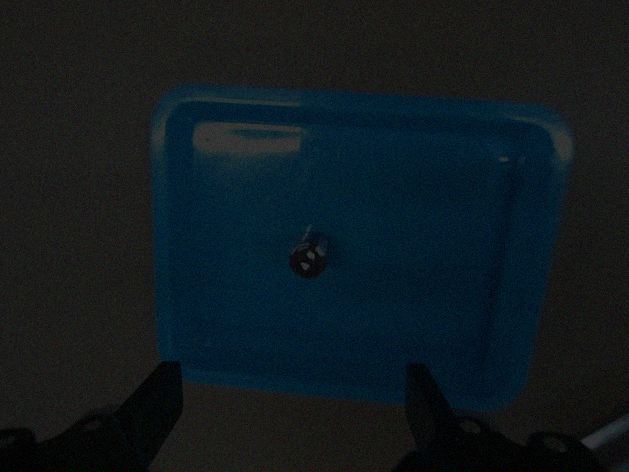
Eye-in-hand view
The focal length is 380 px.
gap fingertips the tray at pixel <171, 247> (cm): 21.4
